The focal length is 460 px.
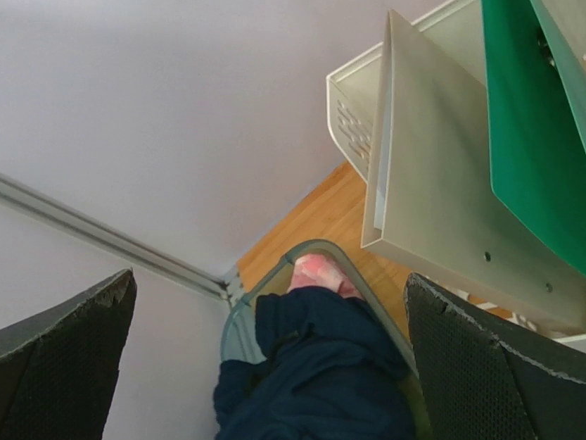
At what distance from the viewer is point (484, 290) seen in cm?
34.8

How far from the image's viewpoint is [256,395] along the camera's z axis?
56.3 cm

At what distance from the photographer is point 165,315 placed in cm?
75.9

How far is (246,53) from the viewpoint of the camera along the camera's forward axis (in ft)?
2.17

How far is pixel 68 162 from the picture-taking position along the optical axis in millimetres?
676

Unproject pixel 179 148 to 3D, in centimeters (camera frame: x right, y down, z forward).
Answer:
(-18.1, -11.4, 71.8)

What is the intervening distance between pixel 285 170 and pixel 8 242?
0.45m

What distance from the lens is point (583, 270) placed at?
0.31m

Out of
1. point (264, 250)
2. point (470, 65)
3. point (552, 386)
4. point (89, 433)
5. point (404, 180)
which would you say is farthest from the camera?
point (264, 250)

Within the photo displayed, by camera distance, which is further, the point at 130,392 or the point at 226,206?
the point at 226,206

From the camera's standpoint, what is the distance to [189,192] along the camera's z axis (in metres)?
0.77

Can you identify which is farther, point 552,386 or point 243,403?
point 243,403

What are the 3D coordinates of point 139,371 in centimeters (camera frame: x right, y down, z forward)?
(-22.0, 21.6, 63.8)

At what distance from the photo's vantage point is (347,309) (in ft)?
1.80

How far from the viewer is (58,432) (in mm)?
92

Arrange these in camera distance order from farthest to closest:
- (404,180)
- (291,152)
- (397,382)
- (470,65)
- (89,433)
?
1. (291,152)
2. (397,382)
3. (470,65)
4. (404,180)
5. (89,433)

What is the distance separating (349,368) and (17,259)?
0.49 metres

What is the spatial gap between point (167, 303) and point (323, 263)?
1.037 ft

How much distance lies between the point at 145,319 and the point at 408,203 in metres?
0.53

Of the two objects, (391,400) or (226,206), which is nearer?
(391,400)

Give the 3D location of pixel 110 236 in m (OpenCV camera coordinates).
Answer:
(-0.315, 0.029, 0.772)

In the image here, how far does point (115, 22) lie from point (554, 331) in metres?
0.61

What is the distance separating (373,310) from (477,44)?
314mm
